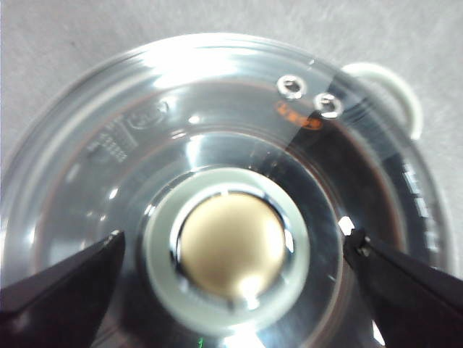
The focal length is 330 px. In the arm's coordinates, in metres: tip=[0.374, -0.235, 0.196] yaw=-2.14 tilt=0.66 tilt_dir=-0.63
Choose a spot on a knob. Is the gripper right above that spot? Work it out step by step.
Knob: at (230, 246)
Going straight down, the gripper lands at: (236, 240)
Error right in the picture ~ -0.003 m
Error up in the picture ~ -0.003 m
Picture right, in the arm's axes = (cos(yaw), sin(yaw)) = (cos(-2.14), sin(-2.14)) = (-0.539, -0.842)
Picture up, in the arm's axes = (-sin(yaw), cos(yaw)) = (0.842, -0.539)
Move = error right * picture right + error up * picture up = -0.003 * (-0.539, -0.842) + (-0.003) * (0.842, -0.539) = (-0.001, 0.004) m
Target = tip + move = (0.374, -0.235) + (-0.001, 0.004) = (0.373, -0.231) m
Distance to move = sqrt((-0.001)**2 + 0.004**2) = 0.004 m
Lined up (within 0.02 m)? 0.004 < 0.02, so yes
